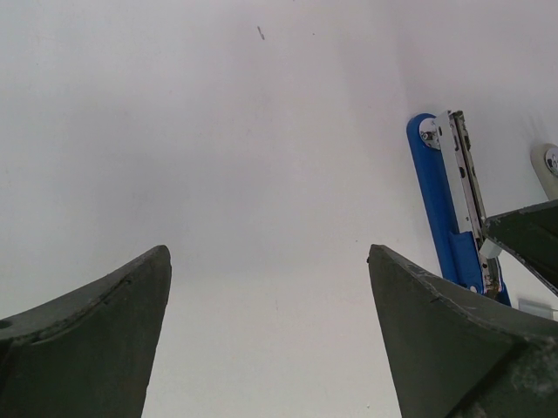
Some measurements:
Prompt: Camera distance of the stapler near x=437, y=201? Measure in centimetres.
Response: It's about 28.7 cm away.

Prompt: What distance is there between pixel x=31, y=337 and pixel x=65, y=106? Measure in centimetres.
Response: Approximately 21.9 cm.

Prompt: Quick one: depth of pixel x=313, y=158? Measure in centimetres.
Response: The camera is 27.9 cm from pixel x=313, y=158.

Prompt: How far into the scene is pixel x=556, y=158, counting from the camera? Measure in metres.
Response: I'd estimate 0.336 m.

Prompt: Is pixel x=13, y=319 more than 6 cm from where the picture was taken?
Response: yep

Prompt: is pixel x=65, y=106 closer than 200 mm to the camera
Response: nope

